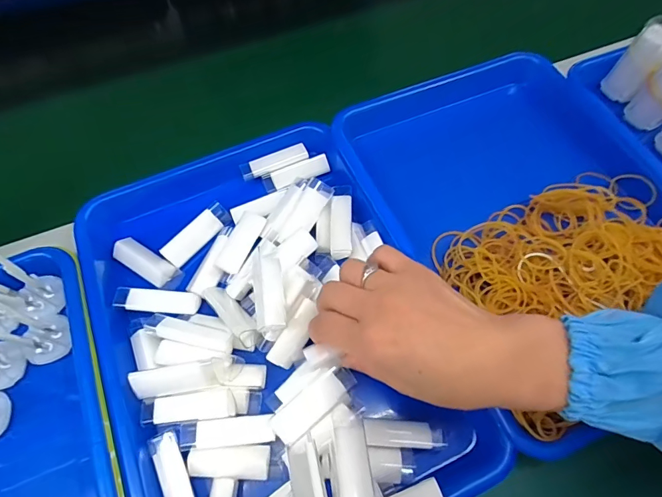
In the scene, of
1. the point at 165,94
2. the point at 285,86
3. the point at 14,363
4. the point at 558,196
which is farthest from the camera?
the point at 285,86

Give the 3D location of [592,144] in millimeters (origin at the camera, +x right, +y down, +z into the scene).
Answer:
(261, -104, 413)

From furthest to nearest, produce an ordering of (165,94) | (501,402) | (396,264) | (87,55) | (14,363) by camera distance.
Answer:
(165,94) > (87,55) > (14,363) > (396,264) > (501,402)

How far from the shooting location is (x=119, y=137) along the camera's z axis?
2.156ft

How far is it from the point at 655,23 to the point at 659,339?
34.0cm

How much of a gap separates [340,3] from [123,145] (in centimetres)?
43.3

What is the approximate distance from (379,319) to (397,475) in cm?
12.0

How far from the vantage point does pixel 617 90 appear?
432 millimetres

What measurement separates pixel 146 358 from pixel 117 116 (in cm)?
48.6

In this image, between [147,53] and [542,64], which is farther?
[147,53]

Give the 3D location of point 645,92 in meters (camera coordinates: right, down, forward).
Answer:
(0.308, -0.153, 0.405)

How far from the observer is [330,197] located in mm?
360

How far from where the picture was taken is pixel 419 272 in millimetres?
269

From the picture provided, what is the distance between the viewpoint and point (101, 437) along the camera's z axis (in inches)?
10.69

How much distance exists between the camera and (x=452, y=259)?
0.355 m

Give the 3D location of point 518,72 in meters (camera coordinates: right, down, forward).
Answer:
(0.204, -0.192, 0.451)

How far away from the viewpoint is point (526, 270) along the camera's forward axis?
33.0 centimetres

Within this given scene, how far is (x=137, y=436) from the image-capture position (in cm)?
28.6

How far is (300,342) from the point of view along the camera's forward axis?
31.8 centimetres

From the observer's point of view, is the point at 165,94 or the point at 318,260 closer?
the point at 318,260

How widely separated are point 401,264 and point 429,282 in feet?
0.072

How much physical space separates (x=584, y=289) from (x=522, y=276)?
1.79 inches
